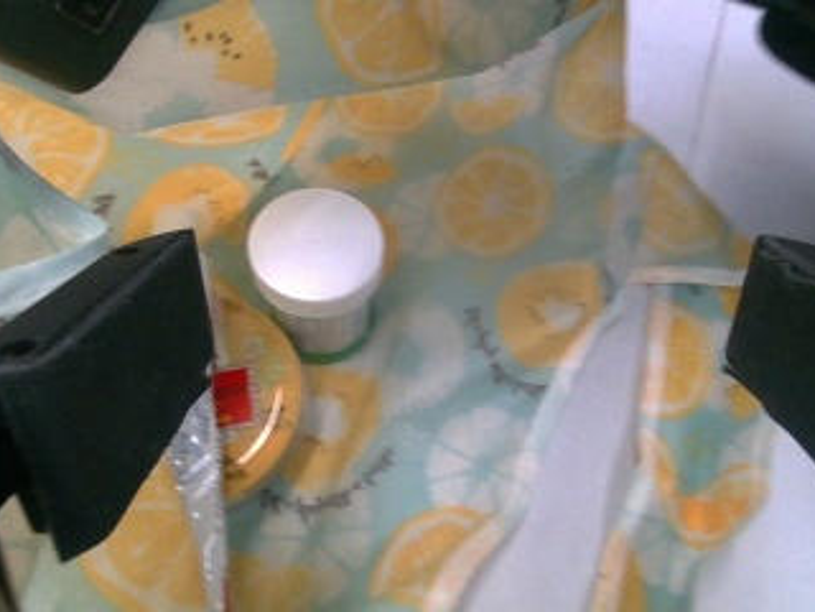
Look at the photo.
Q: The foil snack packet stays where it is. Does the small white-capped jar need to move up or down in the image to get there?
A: down
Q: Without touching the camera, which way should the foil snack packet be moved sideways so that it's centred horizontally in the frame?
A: right
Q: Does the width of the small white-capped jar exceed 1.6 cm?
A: yep
